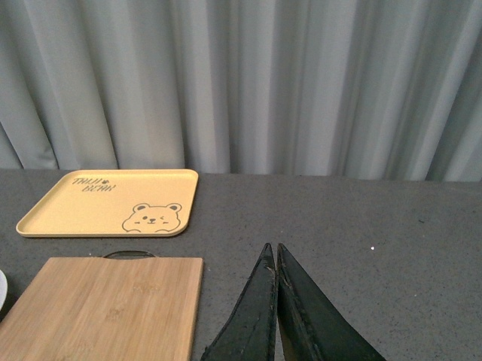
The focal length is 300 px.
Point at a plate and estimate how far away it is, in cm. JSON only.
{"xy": [131, 202], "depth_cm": 61.3}
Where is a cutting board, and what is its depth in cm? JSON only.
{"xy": [91, 308], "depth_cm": 38.2}
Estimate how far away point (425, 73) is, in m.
0.609
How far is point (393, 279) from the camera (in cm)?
44.1
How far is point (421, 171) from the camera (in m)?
0.702
